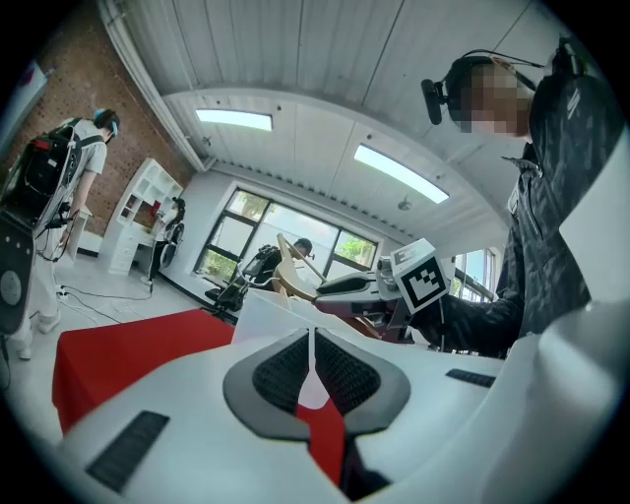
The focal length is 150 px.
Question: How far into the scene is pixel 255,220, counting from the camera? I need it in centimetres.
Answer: 339.3 cm

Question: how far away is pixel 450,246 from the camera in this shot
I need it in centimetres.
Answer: 250.6 cm

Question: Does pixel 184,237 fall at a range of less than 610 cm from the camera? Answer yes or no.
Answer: yes

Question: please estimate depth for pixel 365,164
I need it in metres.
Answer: 1.974 m

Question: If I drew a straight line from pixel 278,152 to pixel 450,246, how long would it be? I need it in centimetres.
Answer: 390.8 cm

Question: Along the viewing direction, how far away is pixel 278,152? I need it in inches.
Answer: 91.0 in

